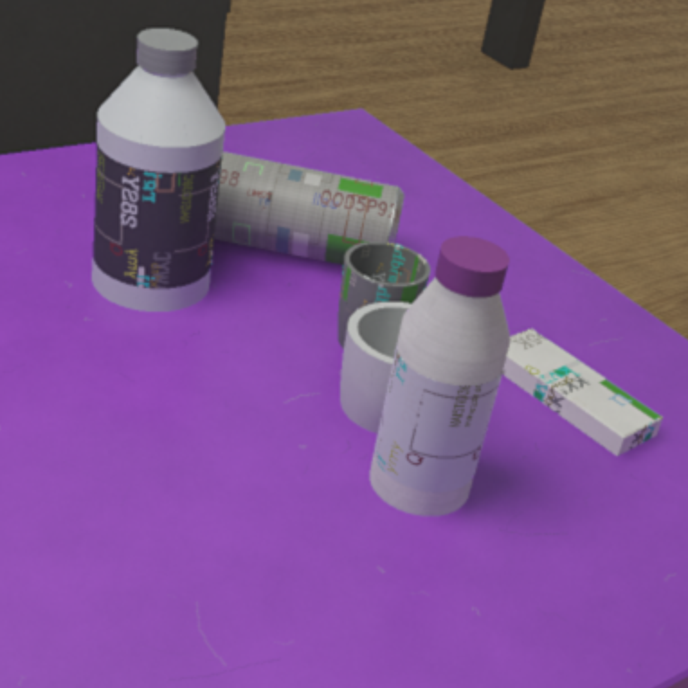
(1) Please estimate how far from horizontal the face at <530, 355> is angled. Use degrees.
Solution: 0
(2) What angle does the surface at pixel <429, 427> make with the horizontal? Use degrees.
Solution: 90
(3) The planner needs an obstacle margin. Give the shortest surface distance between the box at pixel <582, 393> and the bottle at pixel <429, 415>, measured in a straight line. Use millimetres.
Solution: 82
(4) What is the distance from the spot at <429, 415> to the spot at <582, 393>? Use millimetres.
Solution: 145
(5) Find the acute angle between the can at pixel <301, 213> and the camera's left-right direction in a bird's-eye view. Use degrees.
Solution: 8
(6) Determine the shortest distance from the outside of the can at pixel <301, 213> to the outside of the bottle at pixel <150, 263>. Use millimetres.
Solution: 10
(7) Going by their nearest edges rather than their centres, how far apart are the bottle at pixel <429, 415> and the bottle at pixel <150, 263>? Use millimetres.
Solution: 157
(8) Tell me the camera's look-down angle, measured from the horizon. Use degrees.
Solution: 33
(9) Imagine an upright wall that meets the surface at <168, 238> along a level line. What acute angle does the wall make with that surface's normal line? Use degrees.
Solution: 90
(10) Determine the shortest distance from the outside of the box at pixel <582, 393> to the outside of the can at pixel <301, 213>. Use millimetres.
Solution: 91
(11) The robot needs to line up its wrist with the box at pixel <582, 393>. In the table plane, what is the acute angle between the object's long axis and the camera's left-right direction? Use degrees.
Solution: 49
